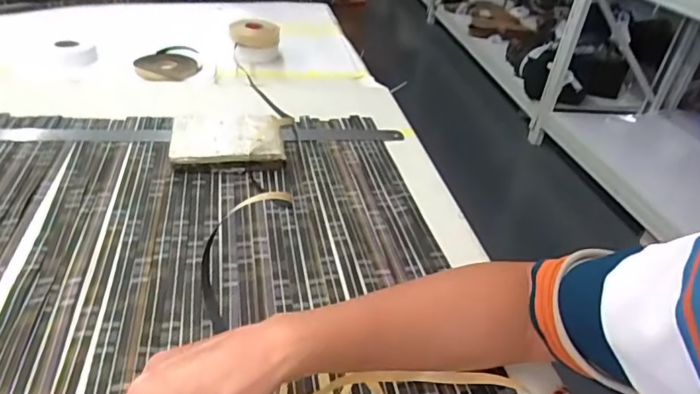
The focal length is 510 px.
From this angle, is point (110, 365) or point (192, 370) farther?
point (110, 365)

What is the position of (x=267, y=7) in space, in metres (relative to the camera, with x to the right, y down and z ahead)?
(-0.214, -0.493, 1.334)

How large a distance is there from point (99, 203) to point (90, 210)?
1.4cm

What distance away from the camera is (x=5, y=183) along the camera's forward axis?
1.914ft

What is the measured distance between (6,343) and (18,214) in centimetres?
18.2

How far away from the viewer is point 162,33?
1.22 meters

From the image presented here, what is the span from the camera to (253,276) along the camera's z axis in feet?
1.66

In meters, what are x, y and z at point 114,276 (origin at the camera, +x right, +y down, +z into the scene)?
(-0.224, 0.075, 0.489)

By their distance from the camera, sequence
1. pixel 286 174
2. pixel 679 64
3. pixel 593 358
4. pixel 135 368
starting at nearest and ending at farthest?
pixel 593 358, pixel 135 368, pixel 286 174, pixel 679 64

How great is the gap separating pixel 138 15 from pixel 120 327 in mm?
1005

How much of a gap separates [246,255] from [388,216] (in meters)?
0.18

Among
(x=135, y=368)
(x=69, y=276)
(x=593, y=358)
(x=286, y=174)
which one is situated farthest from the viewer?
(x=286, y=174)

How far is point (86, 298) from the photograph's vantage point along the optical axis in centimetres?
46.3

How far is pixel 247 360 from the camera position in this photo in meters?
0.31

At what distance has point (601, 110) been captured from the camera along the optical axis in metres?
2.63

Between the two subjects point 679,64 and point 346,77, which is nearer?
point 346,77

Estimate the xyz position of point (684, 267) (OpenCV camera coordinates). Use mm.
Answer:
(199, 42, 305)

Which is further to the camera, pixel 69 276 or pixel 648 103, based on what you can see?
pixel 648 103

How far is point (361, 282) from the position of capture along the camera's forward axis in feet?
1.71

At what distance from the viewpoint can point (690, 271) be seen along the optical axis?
0.986 feet

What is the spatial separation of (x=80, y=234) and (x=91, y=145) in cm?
18.0

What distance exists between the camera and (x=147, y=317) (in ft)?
1.48

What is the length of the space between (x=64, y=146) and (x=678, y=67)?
2612mm
